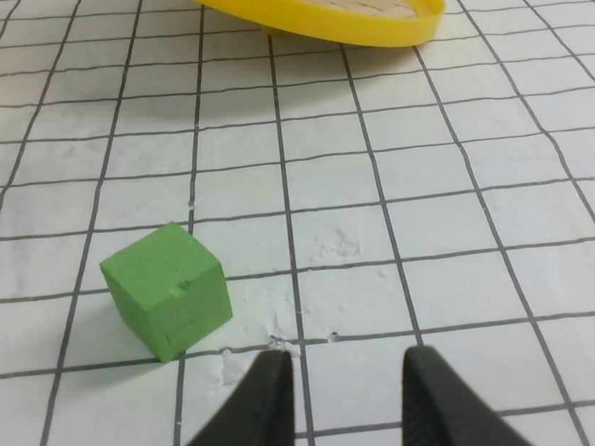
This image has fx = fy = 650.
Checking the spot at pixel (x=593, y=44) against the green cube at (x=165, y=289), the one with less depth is the green cube at (x=165, y=289).
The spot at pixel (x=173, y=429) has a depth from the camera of 9.3 inches.
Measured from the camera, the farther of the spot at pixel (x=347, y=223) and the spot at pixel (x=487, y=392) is the spot at pixel (x=347, y=223).
